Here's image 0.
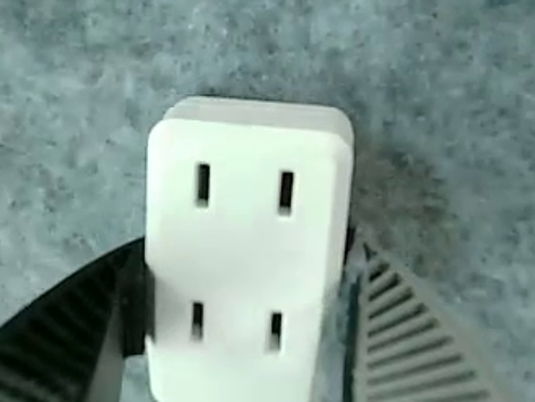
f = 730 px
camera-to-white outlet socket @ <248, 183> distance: 10.7 cm
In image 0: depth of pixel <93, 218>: 12.8 cm
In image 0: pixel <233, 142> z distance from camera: 10.5 cm
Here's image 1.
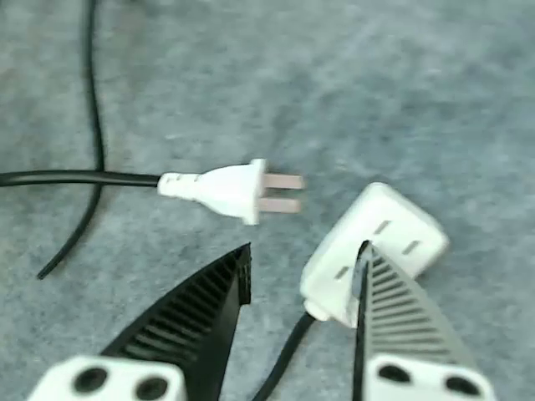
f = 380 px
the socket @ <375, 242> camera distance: 12.5 cm
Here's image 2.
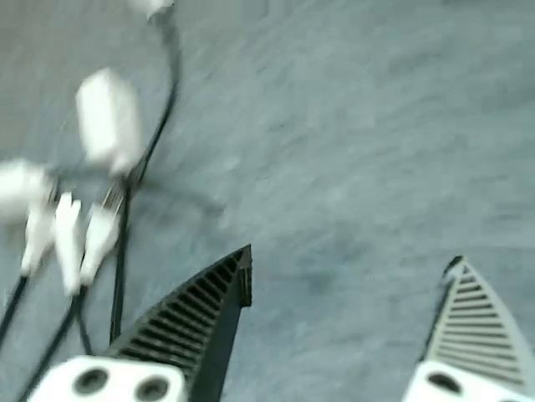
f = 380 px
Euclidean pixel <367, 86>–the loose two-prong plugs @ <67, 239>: 18.5 cm
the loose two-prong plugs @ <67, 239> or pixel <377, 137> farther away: the loose two-prong plugs @ <67, 239>
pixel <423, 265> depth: 15.6 cm
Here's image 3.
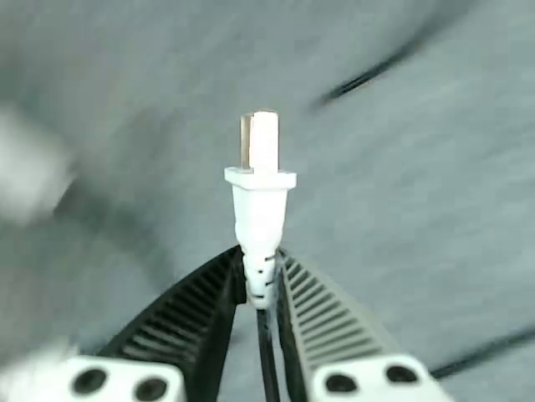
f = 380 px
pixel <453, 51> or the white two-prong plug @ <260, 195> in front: the white two-prong plug @ <260, 195>
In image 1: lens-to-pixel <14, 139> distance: 15.5 cm
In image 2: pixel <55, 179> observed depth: 25.5 cm
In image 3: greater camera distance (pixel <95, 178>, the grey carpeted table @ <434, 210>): pixel <95, 178>
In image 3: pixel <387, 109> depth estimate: 17.0 cm
